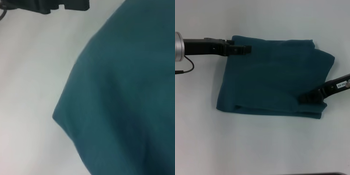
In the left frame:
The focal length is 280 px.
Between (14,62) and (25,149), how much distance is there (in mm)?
216

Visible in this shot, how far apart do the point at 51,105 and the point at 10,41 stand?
0.913ft

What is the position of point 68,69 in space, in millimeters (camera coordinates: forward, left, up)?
(412, 28, 25)

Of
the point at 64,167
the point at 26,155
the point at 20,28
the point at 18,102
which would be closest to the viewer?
the point at 64,167

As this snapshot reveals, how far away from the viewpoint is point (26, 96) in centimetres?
46.8

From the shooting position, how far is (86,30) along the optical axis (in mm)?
418

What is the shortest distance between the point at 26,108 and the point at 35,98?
2.2 cm

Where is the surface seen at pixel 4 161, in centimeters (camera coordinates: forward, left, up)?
(43.4, 12.3, -10.9)

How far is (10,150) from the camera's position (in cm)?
43.5

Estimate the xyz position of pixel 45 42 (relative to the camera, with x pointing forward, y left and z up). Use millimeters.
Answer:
(500, 73, 78)

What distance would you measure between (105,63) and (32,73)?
247 millimetres

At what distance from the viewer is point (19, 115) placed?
0.457 metres

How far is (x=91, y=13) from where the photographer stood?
1.406 ft

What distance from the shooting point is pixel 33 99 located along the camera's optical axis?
0.447 metres

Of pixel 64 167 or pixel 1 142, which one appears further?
pixel 1 142

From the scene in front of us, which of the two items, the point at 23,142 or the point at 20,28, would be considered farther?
the point at 20,28

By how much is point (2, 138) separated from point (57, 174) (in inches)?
6.63

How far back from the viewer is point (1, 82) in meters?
0.568

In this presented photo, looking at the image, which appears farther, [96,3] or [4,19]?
[4,19]

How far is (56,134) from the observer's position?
368 millimetres

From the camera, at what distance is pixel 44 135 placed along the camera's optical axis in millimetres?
387

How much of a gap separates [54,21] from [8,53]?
153 mm

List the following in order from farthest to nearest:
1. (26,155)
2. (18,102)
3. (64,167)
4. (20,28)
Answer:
(20,28)
(18,102)
(26,155)
(64,167)
